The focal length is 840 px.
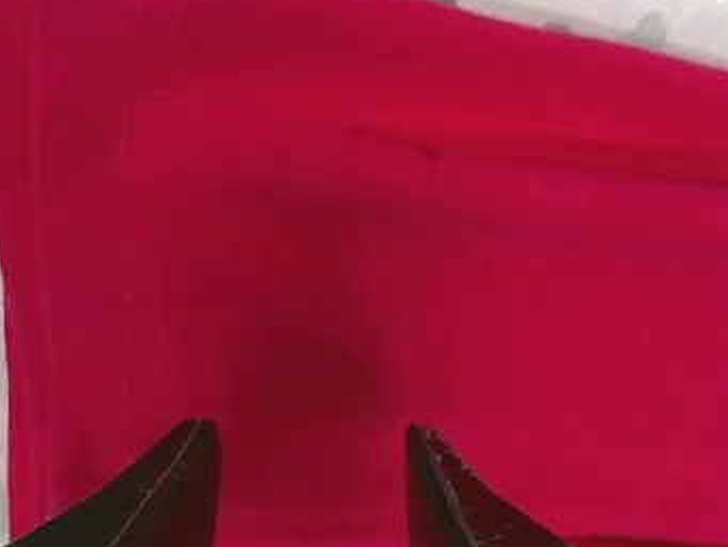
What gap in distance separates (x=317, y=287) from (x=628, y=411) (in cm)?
6.7

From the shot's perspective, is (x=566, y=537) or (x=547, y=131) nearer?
(x=547, y=131)

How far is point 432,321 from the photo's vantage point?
0.158m

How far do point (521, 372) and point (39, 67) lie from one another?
10.4 centimetres

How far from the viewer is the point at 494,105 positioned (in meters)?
0.143

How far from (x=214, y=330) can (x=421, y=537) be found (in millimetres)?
62

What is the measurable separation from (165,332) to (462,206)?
6.0 centimetres

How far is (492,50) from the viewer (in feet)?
0.466

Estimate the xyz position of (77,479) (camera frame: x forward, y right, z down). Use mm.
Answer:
(160, -56, 40)

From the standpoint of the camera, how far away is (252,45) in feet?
0.454

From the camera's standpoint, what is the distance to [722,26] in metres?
0.148

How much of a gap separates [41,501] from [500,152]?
11.6 cm

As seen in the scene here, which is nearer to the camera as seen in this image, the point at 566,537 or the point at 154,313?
the point at 154,313

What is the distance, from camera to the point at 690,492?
0.171 meters

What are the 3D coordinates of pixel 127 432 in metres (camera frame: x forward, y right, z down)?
(0.159, -0.046, 0.031)

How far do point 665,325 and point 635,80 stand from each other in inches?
1.87

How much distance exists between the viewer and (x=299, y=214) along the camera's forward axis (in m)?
0.148

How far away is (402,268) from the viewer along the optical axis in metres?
0.154

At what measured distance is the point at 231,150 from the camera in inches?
5.61

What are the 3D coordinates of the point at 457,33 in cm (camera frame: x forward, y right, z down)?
(14.1, 1.6, -4.0)

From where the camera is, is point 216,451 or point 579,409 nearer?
point 216,451
